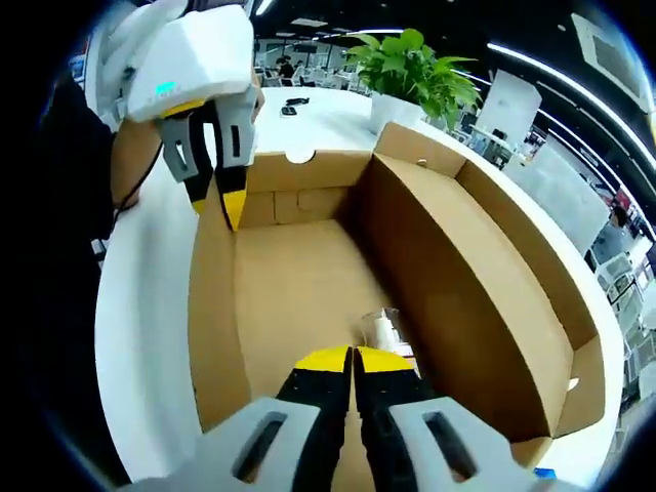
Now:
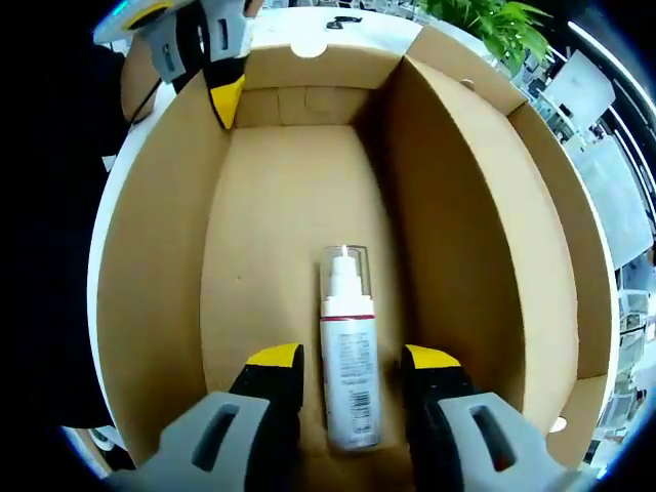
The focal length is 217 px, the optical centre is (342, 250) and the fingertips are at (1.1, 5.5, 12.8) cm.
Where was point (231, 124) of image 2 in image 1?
[237, 226]
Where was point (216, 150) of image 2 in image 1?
[230, 251]
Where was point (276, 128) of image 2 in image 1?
[272, 227]
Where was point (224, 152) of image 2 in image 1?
[234, 252]
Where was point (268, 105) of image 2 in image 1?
[264, 206]
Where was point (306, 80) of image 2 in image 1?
[300, 184]
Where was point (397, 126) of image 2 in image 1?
[375, 215]
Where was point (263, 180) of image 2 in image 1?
[276, 276]
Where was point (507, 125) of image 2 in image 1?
[459, 188]
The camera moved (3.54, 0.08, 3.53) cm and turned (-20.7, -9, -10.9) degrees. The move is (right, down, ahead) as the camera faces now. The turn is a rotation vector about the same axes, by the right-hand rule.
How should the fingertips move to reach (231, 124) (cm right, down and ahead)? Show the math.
In image 1: (237, 226)
Lens distortion: too large to triangulate
Depth by eye ~ 14.3 cm
Right of the camera ~ -9.5 cm
Down from the camera ~ -10.8 cm
Offset = (right, down, depth) - fingertips = (-9.5, -10.8, 14.3) - (1.1, 5.5, 12.8) = (-10.6, -16.3, 1.5) cm
If I closed now, would that point be between the fingertips? no
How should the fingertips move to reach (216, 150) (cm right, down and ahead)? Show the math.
In image 1: (230, 251)
Lens distortion: too large to triangulate
Depth by eye ~ 13.7 cm
Right of the camera ~ -10.0 cm
Down from the camera ~ -8.0 cm
Offset = (right, down, depth) - fingertips = (-10.0, -8.0, 13.7) - (1.1, 5.5, 12.8) = (-11.1, -13.5, 0.9) cm
If I closed now, would that point be between the fingertips? no
